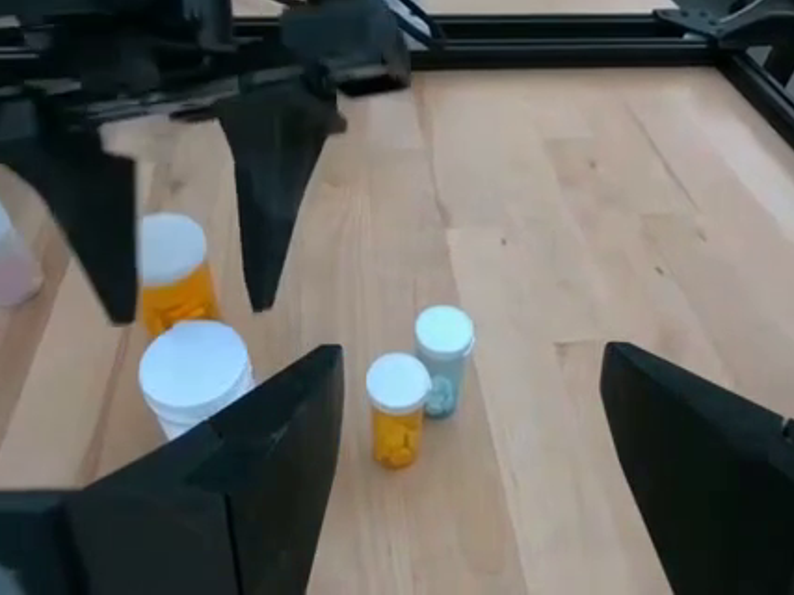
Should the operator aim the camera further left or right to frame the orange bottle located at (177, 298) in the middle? left
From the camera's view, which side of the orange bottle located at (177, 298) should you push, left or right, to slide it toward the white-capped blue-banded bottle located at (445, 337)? left
